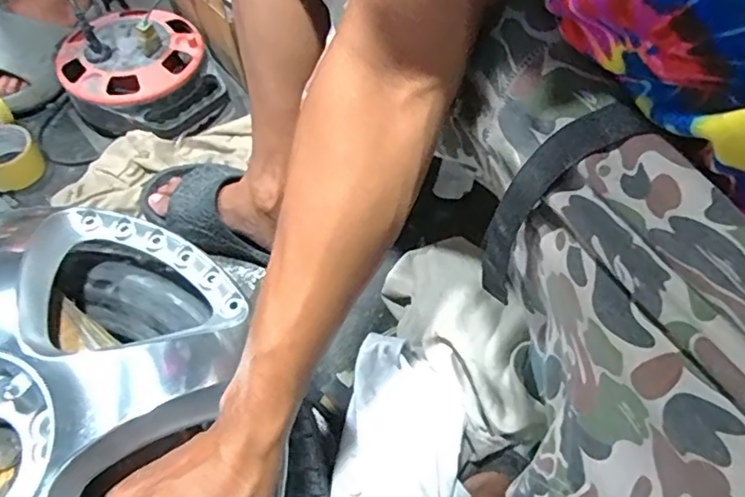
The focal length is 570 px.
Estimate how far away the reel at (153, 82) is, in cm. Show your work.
Edges: (58, 80), (223, 81)
Physical size ≈ 24.3 cm
Apparent size = √((223 − 58)² + (81 − 80)²) = 165 px
Distance from the camera = focal length × physical size / apparent size = 570 × 24.3 / 165 = 83.9 cm
